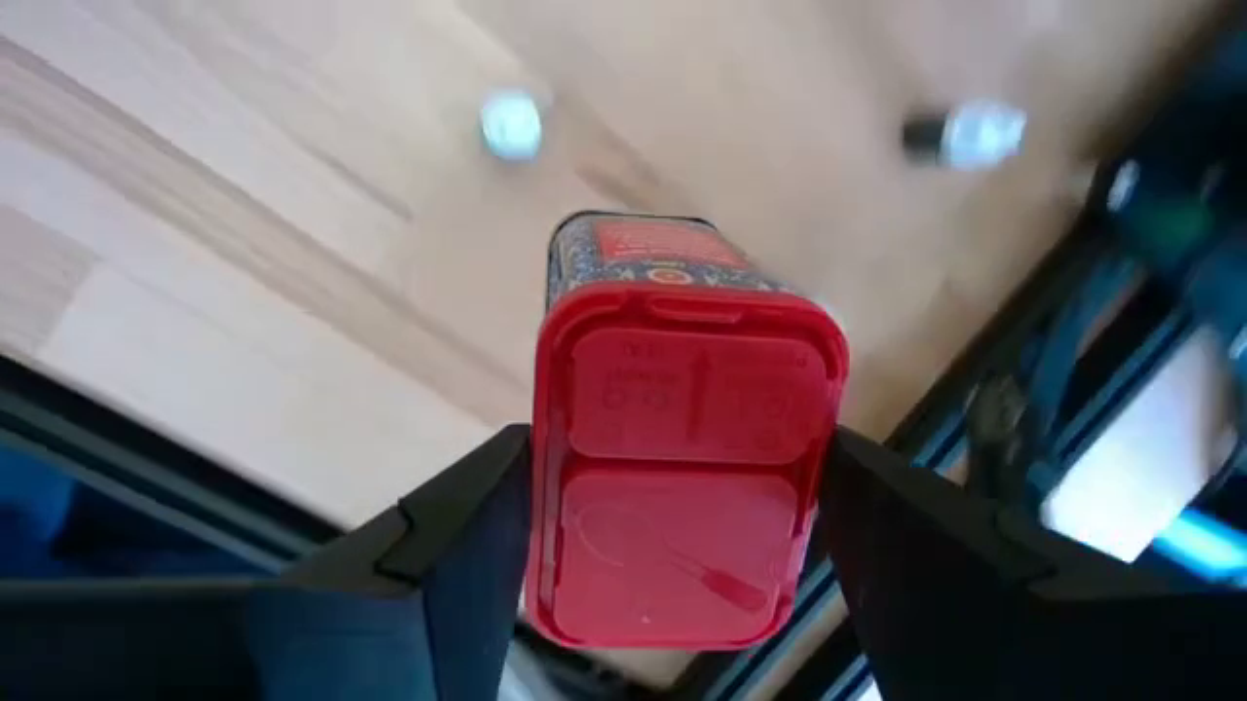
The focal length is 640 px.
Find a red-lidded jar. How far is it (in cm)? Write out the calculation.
Pixel: (682, 448)
Endpoints: (532, 426), (826, 447)
Span in the image = √((826 − 532)² + (447 − 426)²) = 295 px
Physical span ≈ 4.6 cm
Depth = focal length × physical span / span in the image = 640 × 4.6 / 295 = 10.0 cm
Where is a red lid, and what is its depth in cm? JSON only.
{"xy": [556, 509], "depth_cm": 10.0}
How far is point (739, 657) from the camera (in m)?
0.294
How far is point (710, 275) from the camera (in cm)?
10.5
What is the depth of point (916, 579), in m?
0.074
